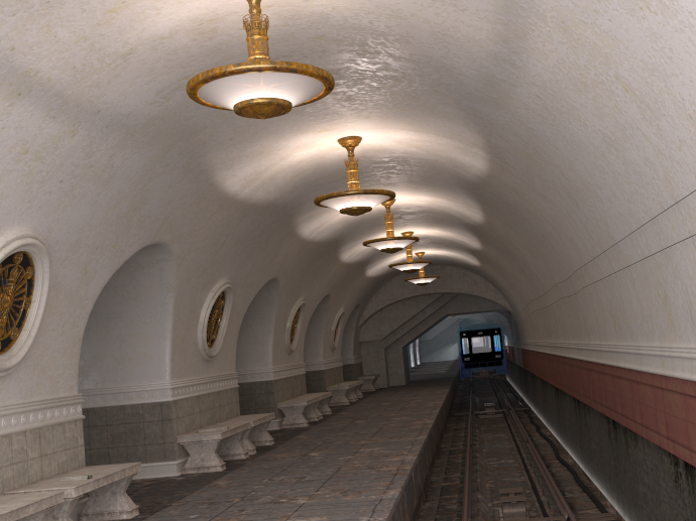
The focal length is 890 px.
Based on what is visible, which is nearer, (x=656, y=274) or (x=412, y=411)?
(x=656, y=274)

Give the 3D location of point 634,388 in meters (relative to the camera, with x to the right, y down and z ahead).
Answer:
(2.94, 1.31, 8.99)

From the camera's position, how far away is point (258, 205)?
1247cm

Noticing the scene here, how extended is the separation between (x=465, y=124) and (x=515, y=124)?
117 centimetres

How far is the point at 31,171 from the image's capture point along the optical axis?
7.19 m

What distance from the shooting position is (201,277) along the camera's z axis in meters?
12.4

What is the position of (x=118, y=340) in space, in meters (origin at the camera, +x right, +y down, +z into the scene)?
(-3.01, 1.05, 11.91)

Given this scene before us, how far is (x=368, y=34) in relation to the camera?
7.30 meters

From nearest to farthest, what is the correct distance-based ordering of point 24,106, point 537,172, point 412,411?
1. point 24,106
2. point 537,172
3. point 412,411

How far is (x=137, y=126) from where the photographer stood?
800cm

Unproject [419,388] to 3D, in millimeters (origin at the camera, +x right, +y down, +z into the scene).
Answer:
(2295, 4133, 28660)

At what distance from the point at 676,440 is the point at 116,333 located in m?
7.40

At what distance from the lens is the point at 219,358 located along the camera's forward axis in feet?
46.2

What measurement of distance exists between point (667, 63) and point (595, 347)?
745 cm

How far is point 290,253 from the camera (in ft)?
52.9

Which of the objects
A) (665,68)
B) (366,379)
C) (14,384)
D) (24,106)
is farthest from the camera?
(366,379)

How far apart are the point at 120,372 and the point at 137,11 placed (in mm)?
6641

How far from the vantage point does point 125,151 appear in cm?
824

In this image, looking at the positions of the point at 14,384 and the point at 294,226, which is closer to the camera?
the point at 14,384

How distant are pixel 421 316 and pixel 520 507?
1957 cm

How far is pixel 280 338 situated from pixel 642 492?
996cm

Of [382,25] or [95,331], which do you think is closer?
[382,25]

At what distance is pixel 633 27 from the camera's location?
181 inches
